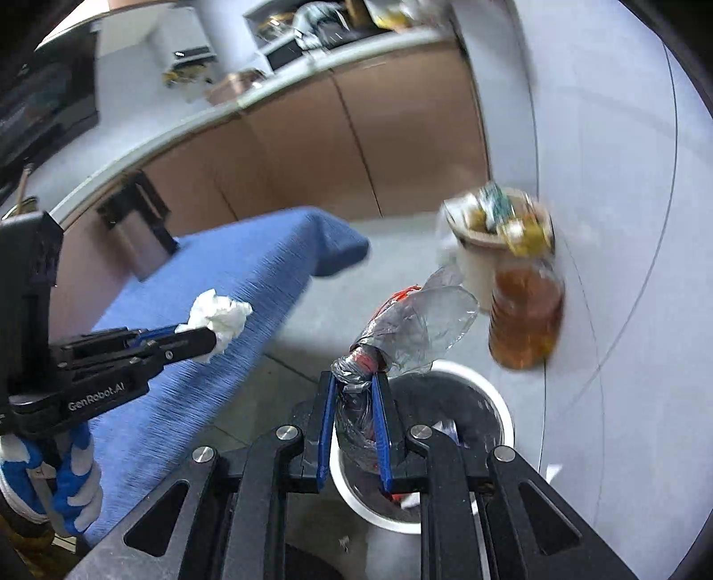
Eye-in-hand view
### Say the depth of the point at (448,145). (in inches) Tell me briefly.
In camera coordinates, the point at (448,145) has a depth of 30.4 in.

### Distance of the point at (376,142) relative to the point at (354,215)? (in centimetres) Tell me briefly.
A string stretched from the point at (354,215) to the point at (376,142) would measure 35.6 cm.

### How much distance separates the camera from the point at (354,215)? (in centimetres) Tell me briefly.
The camera sees the point at (354,215) at a depth of 114.3 cm.

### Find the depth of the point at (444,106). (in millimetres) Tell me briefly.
The z-distance from the camera to the point at (444,106) is 670 mm.

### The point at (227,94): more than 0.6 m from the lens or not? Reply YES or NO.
YES

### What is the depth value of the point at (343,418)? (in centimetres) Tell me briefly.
In this image, the depth of the point at (343,418) is roughly 11.6 cm.

